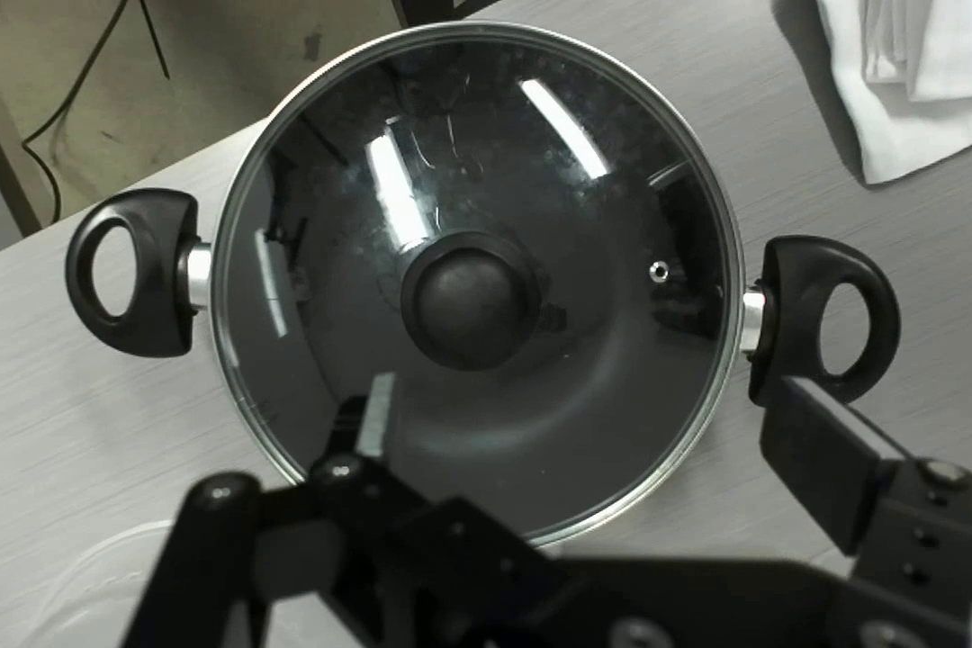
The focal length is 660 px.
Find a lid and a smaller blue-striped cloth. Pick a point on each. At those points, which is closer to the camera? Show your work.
Lid: pixel (475, 244), depth ≈ 26.8 cm
Smaller blue-striped cloth: pixel (947, 46), depth ≈ 36.5 cm
Comparison: 26.8 < 36.5
Answer: lid
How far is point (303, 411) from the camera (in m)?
0.339
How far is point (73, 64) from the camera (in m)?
1.375
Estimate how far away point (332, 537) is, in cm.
11.1
